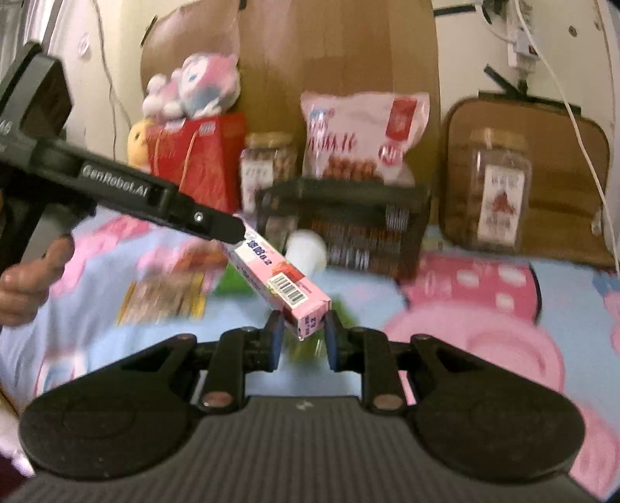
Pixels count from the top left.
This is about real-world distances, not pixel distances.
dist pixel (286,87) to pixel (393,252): 420 millimetres
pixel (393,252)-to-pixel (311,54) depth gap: 183 millimetres
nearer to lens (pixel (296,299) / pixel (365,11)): Pixel (296,299)
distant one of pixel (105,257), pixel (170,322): Pixel (105,257)
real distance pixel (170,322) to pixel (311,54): 517 millimetres
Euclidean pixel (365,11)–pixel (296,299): 541 millimetres
